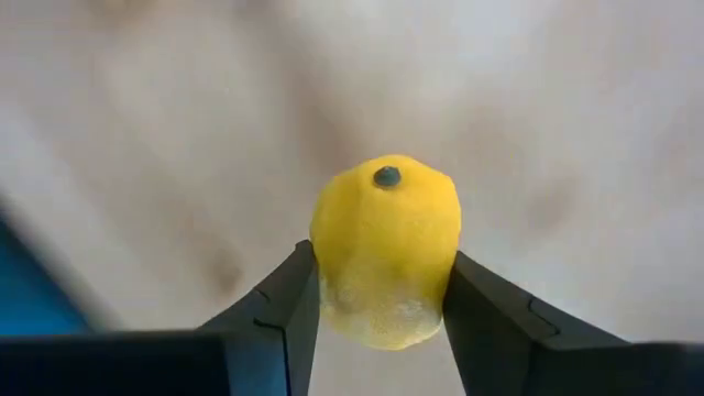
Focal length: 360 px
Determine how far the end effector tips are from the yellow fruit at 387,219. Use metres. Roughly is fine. 0.02 m away.
